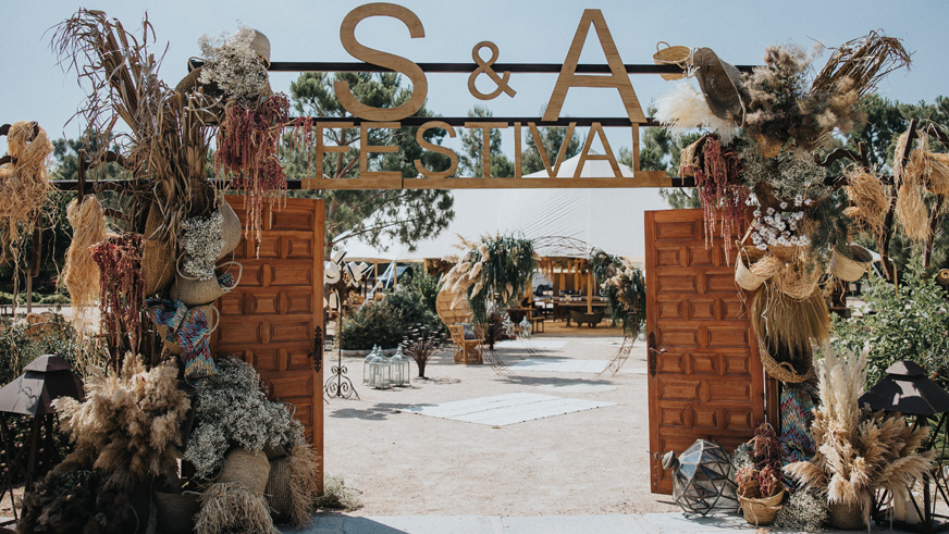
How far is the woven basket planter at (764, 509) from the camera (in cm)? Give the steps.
Opposite edges: (737, 498), (783, 498)
Actual size ~ 35.0 cm
Apparent size = 783 - 737 = 46 px
Focal length ~ 760 px
Depth = focal length * actual size / apparent size = 760 * 35.0 / 46 = 578.3 cm
